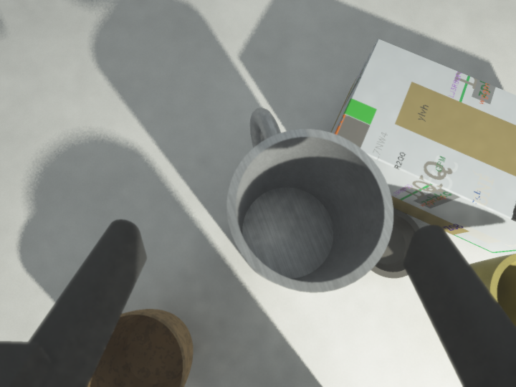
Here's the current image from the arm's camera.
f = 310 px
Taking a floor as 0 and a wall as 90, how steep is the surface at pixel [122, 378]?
About 78 deg.
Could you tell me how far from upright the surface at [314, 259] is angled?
About 90 deg.
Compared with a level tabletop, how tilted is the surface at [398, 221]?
About 54 deg.
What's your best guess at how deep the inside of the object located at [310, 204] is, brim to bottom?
About 84 millimeters.
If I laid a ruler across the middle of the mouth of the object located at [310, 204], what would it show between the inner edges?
About 70 millimeters.
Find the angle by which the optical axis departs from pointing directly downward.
About 15 deg.
